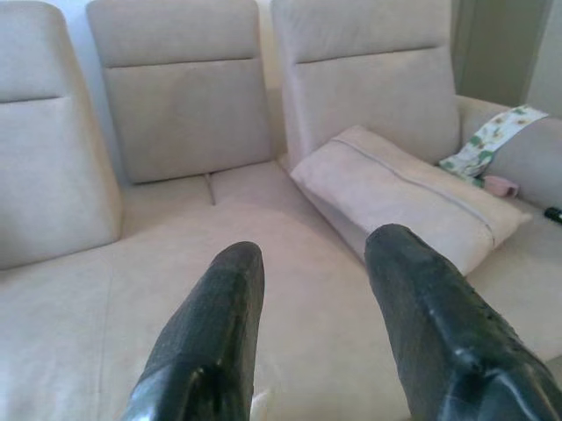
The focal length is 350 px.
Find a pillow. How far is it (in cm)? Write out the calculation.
Location: (378, 184)
Edge pixels: (311, 153), (493, 248)
Span in the image = sqrt((493 - 311)^2 + (248 - 153)^2) = 205 px
Actual span ≈ 50.6 cm
Distance = focal length * actual span / span in the image = 350 * 50.6 / 205 = 86.4 cm
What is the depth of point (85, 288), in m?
0.791
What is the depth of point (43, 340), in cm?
66.6
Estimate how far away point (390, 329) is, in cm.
8.8
